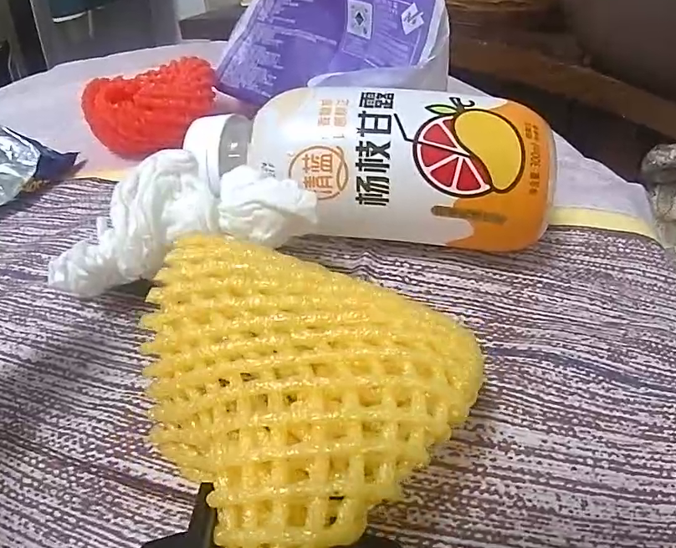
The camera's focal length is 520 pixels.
1. pixel <14, 393> or pixel <33, 35> nearer to camera
Tell me briefly.
Going with pixel <14, 393>.
2. What's the camera's distance to pixel <620, 160>? Tell me briefly.
52.0 centimeters or so.
3. Let me know the depth of pixel <646, 298>. Tell me briefly.
18.7 centimeters or so.
4. Which is nearer in depth, pixel <579, 182> or pixel <38, 80>? Tell me briefly.
Pixel <579, 182> sits closer.
5. Tell me how far into the scene pixel <557, 17> sits, measured from the camera. Tell me briefly.
Close to 59.3 centimeters.
6. Based on this photo, what's the distance between pixel <620, 160> and pixel <14, 393>? Tell me briefly.
It's about 59.8 centimeters.
